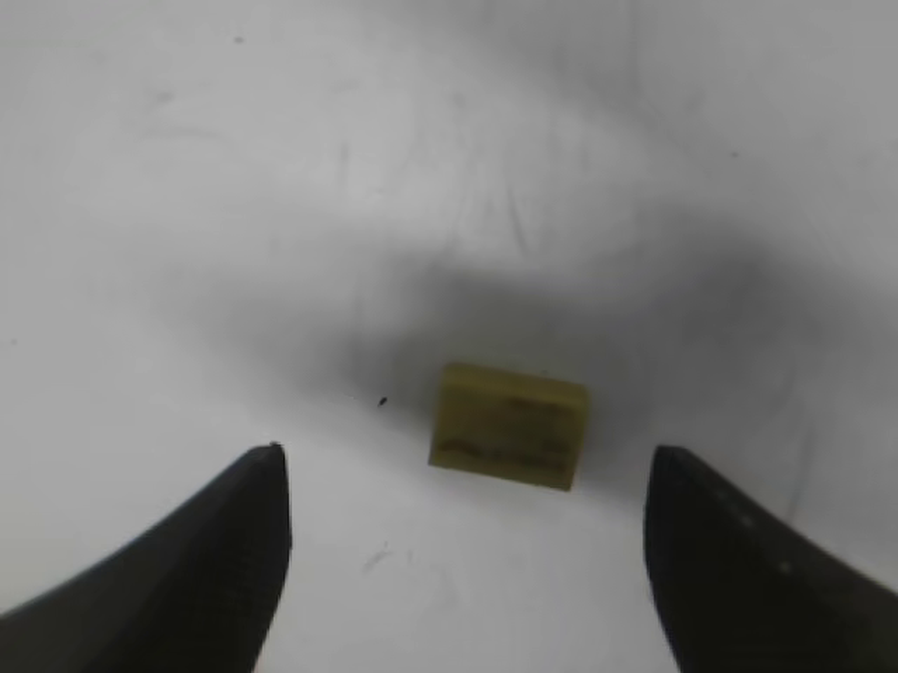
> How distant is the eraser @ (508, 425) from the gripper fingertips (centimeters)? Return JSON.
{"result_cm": 2.9}
